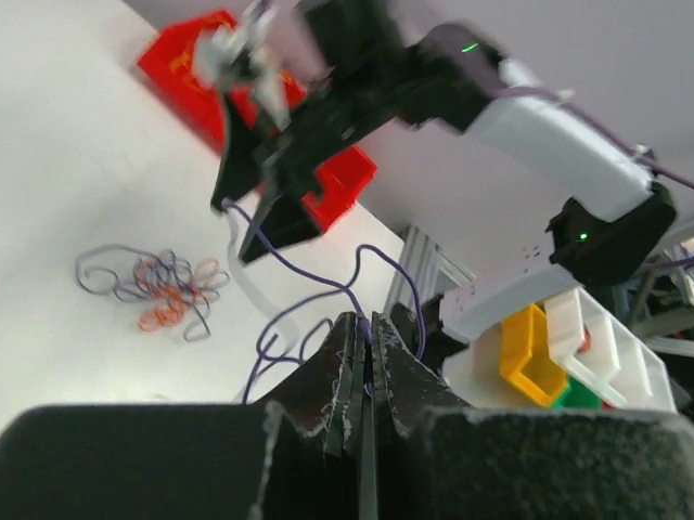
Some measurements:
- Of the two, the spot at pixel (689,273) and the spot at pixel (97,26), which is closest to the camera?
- The spot at pixel (97,26)
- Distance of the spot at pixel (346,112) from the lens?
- Around 15.7 in
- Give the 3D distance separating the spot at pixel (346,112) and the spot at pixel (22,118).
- Around 16.4 in
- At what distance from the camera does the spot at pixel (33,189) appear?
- Around 21.2 in
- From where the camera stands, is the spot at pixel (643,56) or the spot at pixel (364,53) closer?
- The spot at pixel (364,53)
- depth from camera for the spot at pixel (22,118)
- Around 22.3 in
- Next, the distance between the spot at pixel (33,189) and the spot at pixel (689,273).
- Around 104.4 in
